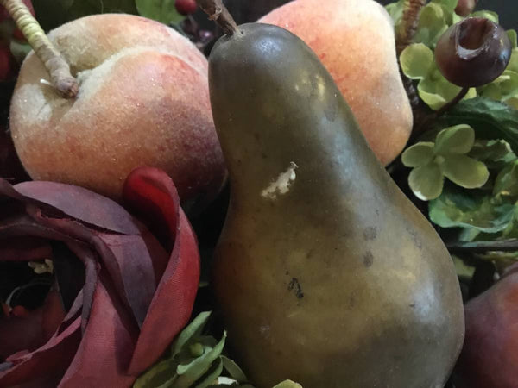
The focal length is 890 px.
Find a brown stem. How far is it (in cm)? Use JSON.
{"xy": [437, 115], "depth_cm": 31.3}
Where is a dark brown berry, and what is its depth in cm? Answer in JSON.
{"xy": [473, 52], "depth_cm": 26.9}
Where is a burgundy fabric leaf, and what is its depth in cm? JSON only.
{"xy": [177, 269], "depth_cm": 23.6}
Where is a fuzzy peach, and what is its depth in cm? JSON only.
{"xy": [119, 109], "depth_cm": 25.8}
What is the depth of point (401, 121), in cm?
29.2
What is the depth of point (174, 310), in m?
0.24
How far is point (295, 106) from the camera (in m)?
0.24
